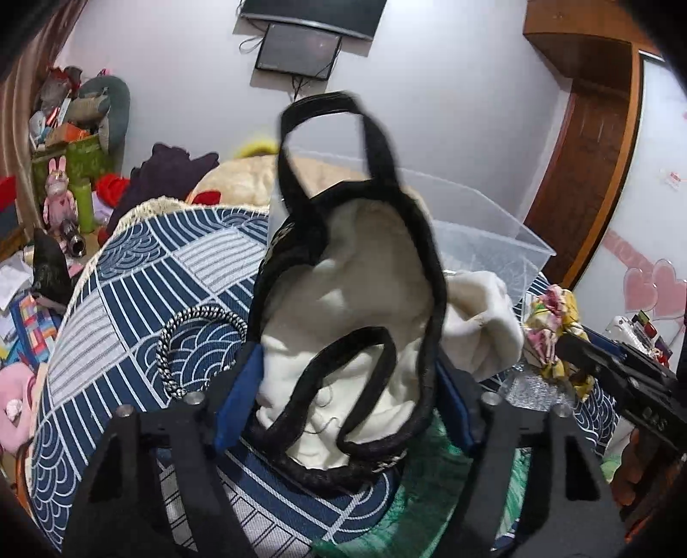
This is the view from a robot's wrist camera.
Please tell me the depth of the black-trimmed cream bag at (356, 310) as seen from the camera. (Unit: centimetres) Digits only.
10.3
The blue patterned bedspread at (141, 300) and point (554, 359): which is further from the camera?
blue patterned bedspread at (141, 300)
I'm wondering how far the blue patterned bedspread at (141, 300) is from the black-trimmed cream bag at (356, 310). (Unit: centimetres) Digits only.
15.5
Is point (350, 264) nearer than 6 cm to the camera or not? Write 1 for yes and 0 for no.
0
